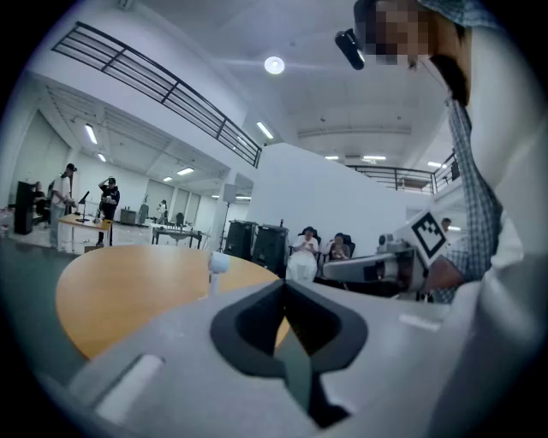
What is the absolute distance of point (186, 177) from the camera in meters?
4.024

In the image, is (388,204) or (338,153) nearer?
(388,204)

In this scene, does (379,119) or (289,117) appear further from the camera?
(289,117)

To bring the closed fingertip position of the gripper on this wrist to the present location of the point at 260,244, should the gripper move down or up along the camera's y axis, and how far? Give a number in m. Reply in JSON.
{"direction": "down", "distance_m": 0.428}

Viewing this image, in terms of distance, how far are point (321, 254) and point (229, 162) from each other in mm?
2766

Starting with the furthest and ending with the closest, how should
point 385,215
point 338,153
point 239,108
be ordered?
point 338,153
point 239,108
point 385,215

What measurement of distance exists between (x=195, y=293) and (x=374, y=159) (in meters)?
7.433

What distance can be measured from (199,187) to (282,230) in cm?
409.2

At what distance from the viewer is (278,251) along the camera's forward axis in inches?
89.14

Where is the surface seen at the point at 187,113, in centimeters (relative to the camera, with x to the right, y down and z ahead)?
(-176.0, -205.8, 181.7)

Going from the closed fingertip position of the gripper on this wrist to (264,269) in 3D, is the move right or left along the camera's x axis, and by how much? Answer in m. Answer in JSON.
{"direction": "left", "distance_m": 0.088}

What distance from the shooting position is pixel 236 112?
2.789 m

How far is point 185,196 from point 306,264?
5440mm

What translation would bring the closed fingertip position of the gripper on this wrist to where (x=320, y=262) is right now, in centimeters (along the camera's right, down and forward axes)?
(76.4, 73.1, 204.5)

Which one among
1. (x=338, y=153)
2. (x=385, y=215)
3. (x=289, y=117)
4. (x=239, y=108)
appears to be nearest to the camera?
(x=385, y=215)

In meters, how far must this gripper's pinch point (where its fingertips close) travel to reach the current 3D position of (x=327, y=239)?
2.565

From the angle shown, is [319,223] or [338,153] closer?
[319,223]

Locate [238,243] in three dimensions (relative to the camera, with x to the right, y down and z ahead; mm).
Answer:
(-767, 511, 2500)

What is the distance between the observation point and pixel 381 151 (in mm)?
4465

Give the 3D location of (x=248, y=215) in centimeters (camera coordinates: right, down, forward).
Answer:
(-72.2, -7.0, 327.5)

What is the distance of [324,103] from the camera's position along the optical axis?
3.243 meters

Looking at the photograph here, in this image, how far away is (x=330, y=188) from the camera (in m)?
2.618

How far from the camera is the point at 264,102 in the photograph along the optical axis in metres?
3.174

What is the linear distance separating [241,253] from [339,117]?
5334 mm

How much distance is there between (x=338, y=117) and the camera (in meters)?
3.666

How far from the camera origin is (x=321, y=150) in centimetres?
581.6

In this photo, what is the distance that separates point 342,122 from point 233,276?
18.610 feet
